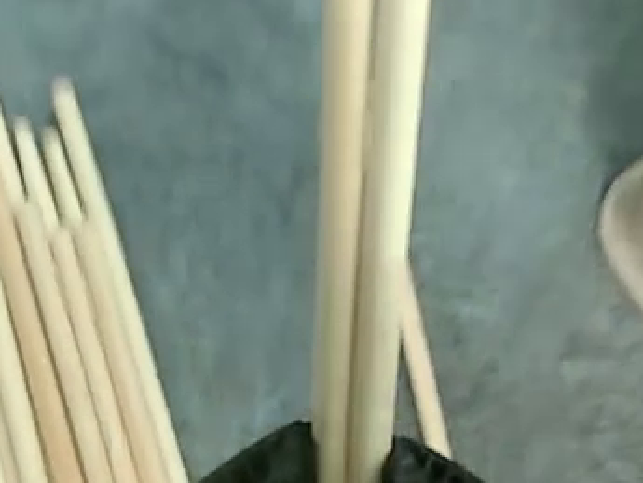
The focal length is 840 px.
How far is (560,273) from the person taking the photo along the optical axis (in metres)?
0.22

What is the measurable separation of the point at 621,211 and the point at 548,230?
0.02m

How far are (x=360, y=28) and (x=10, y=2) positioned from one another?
0.489ft

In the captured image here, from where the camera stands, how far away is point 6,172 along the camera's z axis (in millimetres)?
215

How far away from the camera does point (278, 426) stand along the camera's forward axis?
206 mm

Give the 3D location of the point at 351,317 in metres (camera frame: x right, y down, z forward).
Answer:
(0.004, 0.011, 0.121)

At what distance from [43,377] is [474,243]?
110 mm

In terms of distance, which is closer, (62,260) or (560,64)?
(62,260)

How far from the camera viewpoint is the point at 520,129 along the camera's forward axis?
0.741 feet

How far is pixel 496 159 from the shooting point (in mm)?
224

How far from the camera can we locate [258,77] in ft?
0.74

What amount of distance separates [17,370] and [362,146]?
12.3cm

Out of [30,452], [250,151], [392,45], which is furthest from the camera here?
[250,151]

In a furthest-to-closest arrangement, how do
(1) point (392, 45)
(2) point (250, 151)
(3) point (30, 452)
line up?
(2) point (250, 151), (3) point (30, 452), (1) point (392, 45)

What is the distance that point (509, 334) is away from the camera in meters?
0.21

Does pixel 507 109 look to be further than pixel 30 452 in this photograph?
Yes

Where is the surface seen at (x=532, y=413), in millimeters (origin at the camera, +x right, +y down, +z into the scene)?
(53, 43, 207)

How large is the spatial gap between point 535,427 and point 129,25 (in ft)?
0.48

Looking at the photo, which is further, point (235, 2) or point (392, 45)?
point (235, 2)

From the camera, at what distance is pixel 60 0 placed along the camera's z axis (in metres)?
0.23

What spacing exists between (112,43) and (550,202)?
12.1cm

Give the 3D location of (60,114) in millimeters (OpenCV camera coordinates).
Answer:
(-64, -31, 218)

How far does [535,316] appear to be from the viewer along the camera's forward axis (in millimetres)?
214
